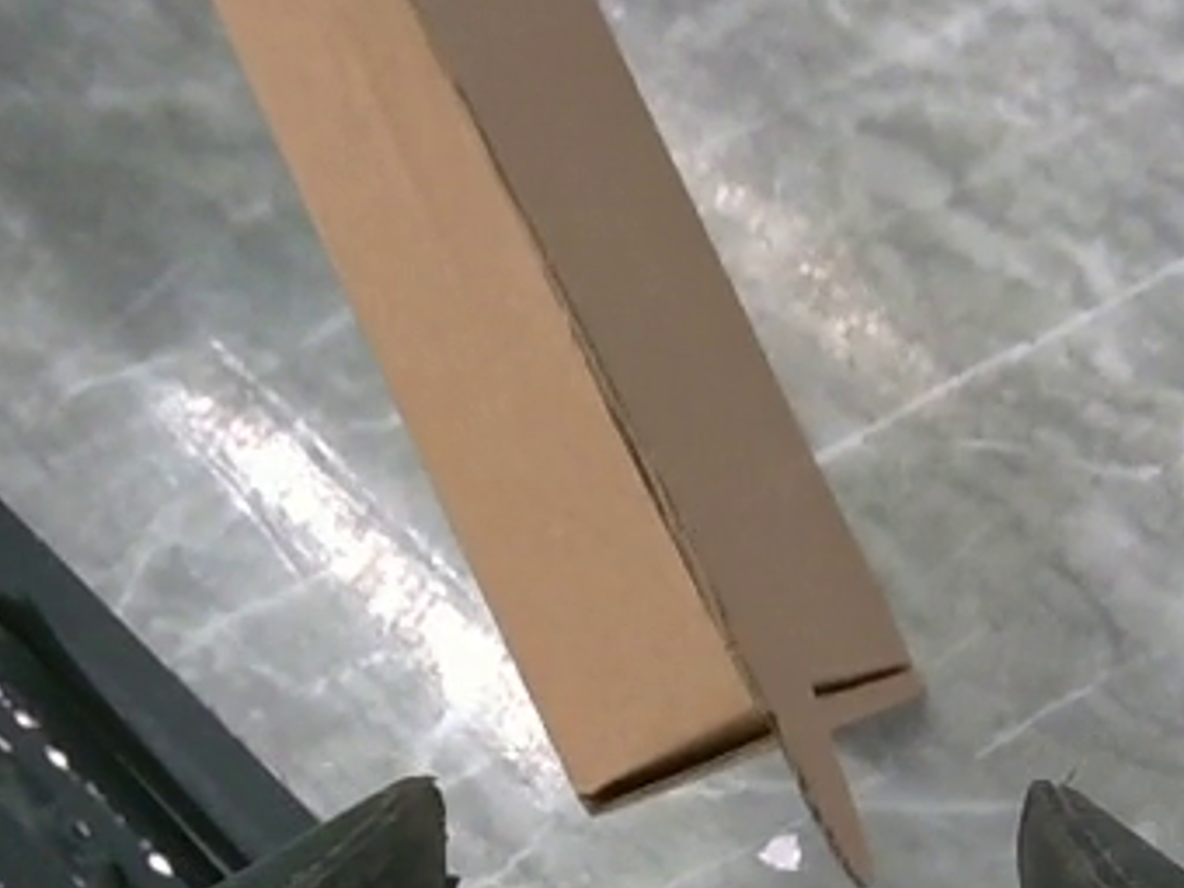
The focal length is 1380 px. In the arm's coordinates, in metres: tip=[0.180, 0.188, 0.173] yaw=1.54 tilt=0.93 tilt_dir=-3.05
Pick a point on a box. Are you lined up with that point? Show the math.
Box: pixel (649, 524)
Where the gripper would land, going straight down: (879, 761)
Error right in the image ≈ -0.017 m
Error up in the image ≈ 0.036 m
Image right, in the arm's axes = (cos(yaw), sin(yaw)) = (cos(1.54), sin(1.54)) = (0.031, 1.000)
Image up, in the arm's axes = (-sin(yaw), cos(yaw)) = (-1.000, 0.031)
Move = error right · image right + error up · image up = -0.017 · (0.031, 1.000) + 0.036 · (-1.000, 0.031) = (-0.037, -0.016) m
Goal = tip + move = (0.180, 0.188) + (-0.037, -0.016) = (0.143, 0.172) m
Distance to move = √((-0.037)² + (-0.016)²) = 0.040 m
Lined up (within 0.02 m)? 0.040 ≥ 0.02, so no
